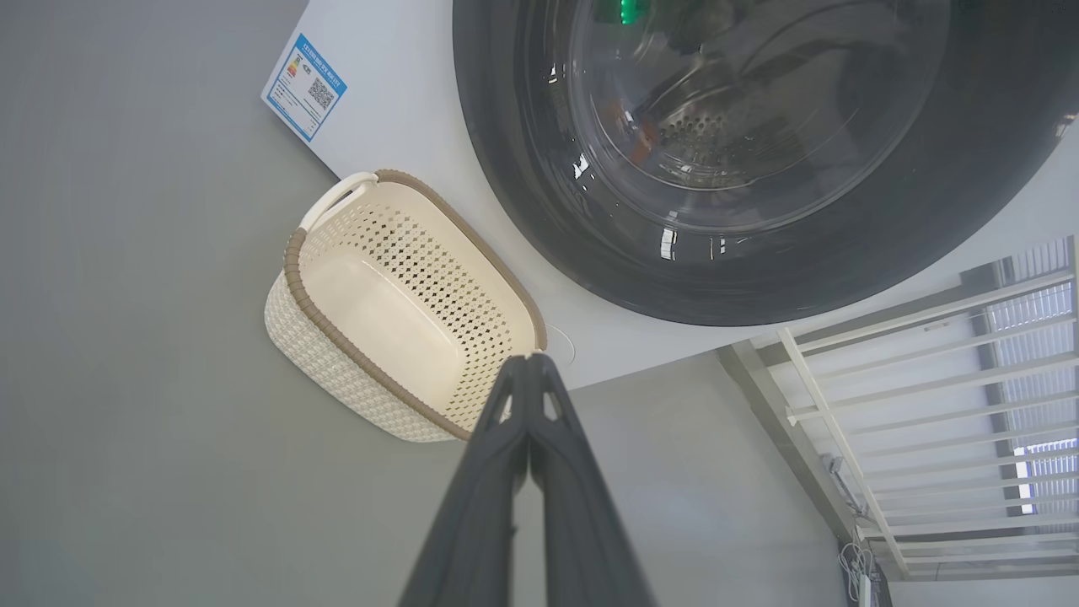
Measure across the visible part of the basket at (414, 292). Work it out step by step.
Actual size ~ 23.1 cm
Edges: (329, 392), (470, 228)
Size in the image = sqrt((470 - 329)**2 + (392 - 228)**2) = 216 px
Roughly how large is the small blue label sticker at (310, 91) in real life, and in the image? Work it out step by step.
Actual size ~ 6.6 cm
Edges: (280, 71), (333, 107)
Size in the image = sqrt((333 - 280)**2 + (107 - 71)**2) = 64 px
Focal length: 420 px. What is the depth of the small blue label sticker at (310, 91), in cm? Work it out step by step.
Distance from the camera = focal length * actual size / size in the image = 420 * 6.6 / 64 = 43.3 cm
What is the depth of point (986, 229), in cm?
35.0
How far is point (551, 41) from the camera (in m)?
0.345
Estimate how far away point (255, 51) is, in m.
0.486
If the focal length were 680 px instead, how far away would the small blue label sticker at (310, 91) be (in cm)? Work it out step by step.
Distance from the camera = focal length * actual size / size in the image = 680 * 6.6 / 64 = 70.1 cm
